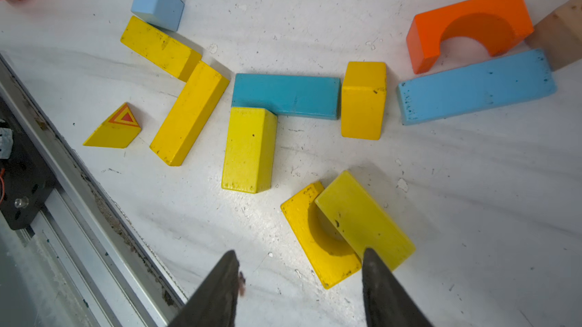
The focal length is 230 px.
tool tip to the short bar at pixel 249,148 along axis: 86 millimeters.
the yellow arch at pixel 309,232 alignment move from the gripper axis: 7 millimeters right / 38 millimeters down.
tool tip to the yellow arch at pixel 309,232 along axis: 48 millimeters.
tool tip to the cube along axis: 90 millimeters.
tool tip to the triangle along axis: 130 millimeters.
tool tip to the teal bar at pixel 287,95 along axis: 115 millimeters.
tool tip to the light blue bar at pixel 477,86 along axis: 86 millimeters.
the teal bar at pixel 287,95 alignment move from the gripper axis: 10 millimeters left / 29 millimeters up.
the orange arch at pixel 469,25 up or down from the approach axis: Up.
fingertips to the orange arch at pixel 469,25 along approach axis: 107 millimeters.
